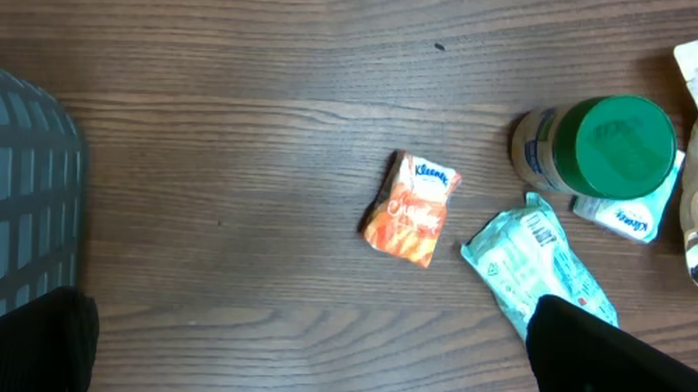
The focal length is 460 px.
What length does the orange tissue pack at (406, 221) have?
7.2cm.

